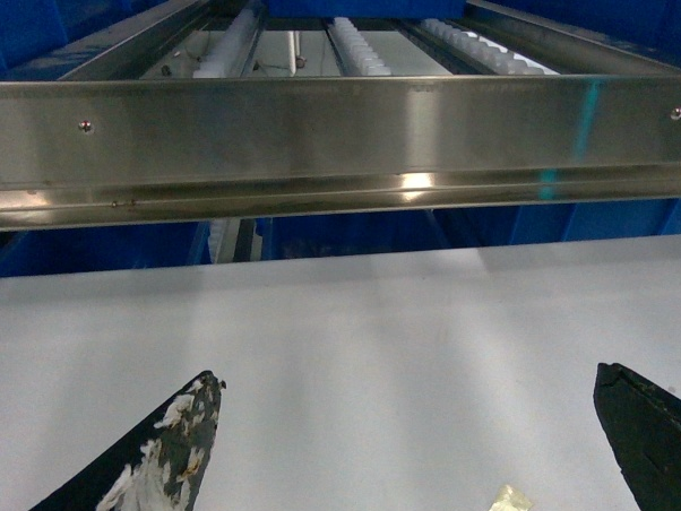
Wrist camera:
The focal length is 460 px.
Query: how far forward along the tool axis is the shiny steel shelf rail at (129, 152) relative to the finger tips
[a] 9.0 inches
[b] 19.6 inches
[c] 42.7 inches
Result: a
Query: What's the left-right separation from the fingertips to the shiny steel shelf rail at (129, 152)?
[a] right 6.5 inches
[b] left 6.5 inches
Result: b
